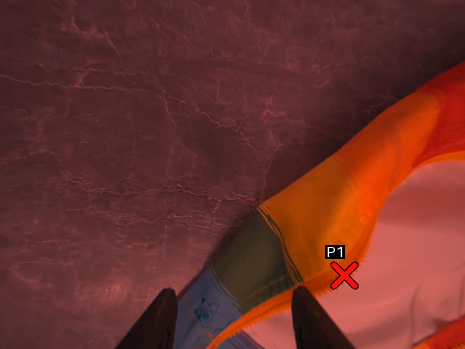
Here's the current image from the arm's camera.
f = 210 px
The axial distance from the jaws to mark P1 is 17 mm.
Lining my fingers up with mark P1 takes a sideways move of 62 mm to the right.
